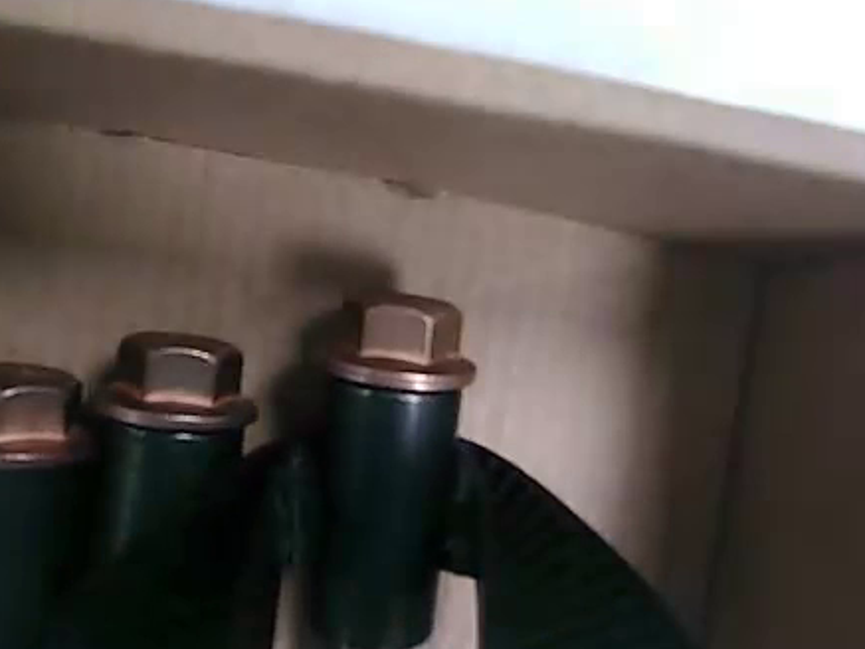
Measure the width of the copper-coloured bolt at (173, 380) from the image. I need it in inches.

0.5 inches

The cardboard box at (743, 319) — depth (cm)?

13.4 centimetres

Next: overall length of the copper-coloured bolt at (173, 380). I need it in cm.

1.8 centimetres

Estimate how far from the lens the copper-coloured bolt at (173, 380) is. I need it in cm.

11.3 centimetres

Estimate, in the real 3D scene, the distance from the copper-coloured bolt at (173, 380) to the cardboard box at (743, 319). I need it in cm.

8.3 centimetres

